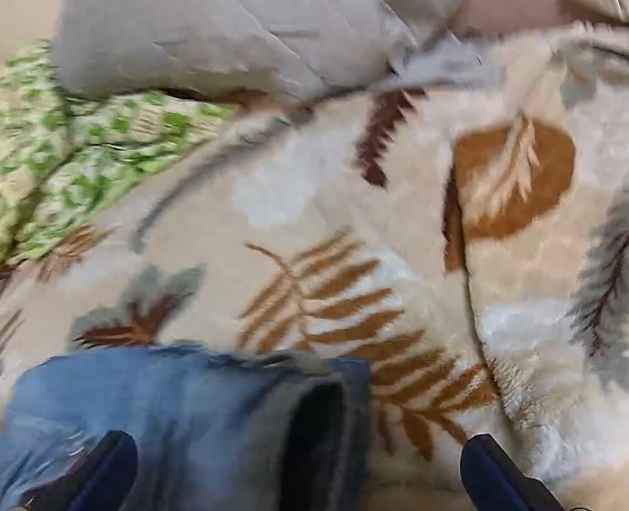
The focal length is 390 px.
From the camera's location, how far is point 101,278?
33.1 cm

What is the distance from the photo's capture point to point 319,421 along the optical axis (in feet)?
0.40

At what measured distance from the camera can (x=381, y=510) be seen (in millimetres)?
140

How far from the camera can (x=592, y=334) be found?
0.14 meters

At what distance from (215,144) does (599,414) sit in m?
0.41

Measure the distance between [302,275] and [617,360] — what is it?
184 millimetres

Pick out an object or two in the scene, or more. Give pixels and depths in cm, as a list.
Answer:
- jeans (188, 443): 11.8 cm

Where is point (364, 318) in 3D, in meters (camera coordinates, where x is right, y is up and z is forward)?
(0.027, -0.034, 0.208)

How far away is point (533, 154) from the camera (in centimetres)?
23.8

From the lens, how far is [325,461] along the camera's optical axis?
115mm

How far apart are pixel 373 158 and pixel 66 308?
1.038 ft

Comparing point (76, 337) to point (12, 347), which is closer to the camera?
point (76, 337)

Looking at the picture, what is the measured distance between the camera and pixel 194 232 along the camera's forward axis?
315mm

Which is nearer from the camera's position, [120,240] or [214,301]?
[214,301]

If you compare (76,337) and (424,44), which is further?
(424,44)

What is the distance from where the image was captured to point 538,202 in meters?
0.22

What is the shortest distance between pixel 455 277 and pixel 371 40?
222 mm

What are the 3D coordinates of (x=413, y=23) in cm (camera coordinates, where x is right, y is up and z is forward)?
(9.6, 22.7, 31.9)
